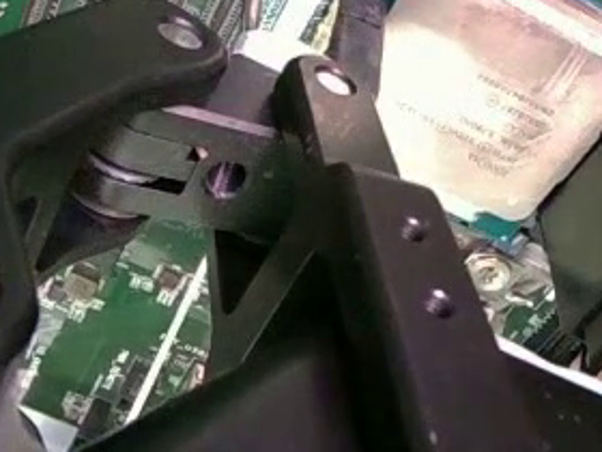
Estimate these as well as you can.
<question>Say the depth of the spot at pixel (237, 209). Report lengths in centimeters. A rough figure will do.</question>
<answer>11 centimeters</answer>
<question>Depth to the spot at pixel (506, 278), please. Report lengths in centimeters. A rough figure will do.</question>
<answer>17 centimeters</answer>
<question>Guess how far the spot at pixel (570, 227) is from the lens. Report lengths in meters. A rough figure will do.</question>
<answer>0.14 meters</answer>
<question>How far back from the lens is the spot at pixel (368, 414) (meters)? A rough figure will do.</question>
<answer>0.07 meters</answer>
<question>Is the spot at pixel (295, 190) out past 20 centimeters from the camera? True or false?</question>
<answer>false</answer>
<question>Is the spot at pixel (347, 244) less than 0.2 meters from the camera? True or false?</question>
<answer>true</answer>
